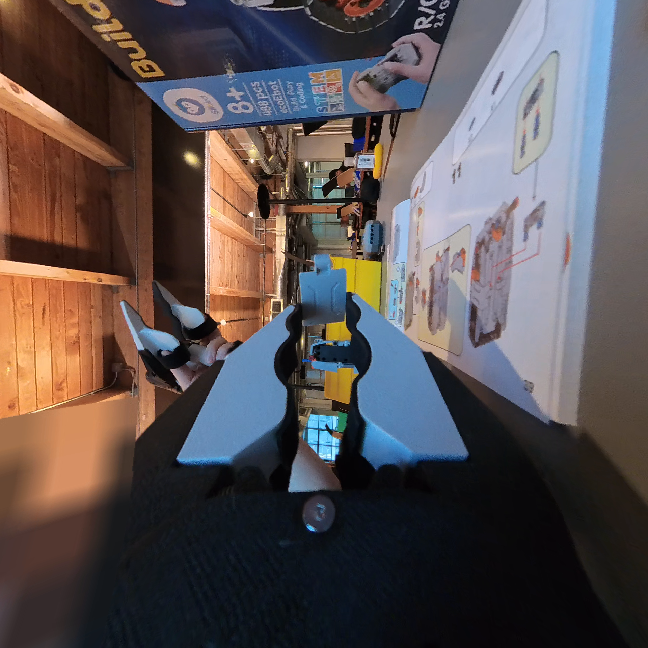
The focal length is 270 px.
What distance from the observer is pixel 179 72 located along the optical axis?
0.640 feet

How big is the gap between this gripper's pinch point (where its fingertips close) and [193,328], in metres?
0.297

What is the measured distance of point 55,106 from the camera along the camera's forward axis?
2448 mm

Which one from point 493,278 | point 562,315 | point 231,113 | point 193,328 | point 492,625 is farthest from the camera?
point 193,328

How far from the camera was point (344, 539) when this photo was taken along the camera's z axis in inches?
1.85

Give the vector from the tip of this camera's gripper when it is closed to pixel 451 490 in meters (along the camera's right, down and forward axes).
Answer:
(0.028, 0.048, -0.096)

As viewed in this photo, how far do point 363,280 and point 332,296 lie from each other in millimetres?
402

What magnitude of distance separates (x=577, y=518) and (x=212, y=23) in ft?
0.888

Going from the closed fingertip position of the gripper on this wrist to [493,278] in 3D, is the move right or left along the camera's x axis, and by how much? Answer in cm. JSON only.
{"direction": "right", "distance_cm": 6.3}

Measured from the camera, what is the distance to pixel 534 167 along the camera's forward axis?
0.078 meters

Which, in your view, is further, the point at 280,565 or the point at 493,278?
the point at 493,278

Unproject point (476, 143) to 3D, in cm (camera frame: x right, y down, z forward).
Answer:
(6.6, -7.8, 11.7)

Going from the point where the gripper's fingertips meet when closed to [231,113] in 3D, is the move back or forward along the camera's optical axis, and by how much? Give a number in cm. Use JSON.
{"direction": "forward", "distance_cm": 8.7}

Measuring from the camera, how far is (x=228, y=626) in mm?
38

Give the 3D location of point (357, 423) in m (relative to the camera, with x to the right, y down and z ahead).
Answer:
(0.009, 0.026, 0.072)

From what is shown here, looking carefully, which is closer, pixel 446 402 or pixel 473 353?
pixel 446 402

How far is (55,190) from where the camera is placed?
2.467 metres

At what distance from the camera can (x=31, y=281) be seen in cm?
230.2

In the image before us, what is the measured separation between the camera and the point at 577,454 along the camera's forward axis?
61 millimetres

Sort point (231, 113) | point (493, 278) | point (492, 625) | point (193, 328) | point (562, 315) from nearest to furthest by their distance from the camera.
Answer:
point (492, 625), point (562, 315), point (493, 278), point (231, 113), point (193, 328)

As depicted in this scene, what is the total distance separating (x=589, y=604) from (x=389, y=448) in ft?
0.123

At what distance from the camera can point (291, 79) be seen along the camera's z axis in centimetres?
20.3

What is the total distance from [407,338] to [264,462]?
0.212 ft

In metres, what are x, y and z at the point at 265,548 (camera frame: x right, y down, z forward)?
(-0.010, 0.038, 0.046)

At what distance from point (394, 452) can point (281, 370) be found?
0.046 meters

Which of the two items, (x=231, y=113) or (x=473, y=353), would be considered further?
(x=231, y=113)
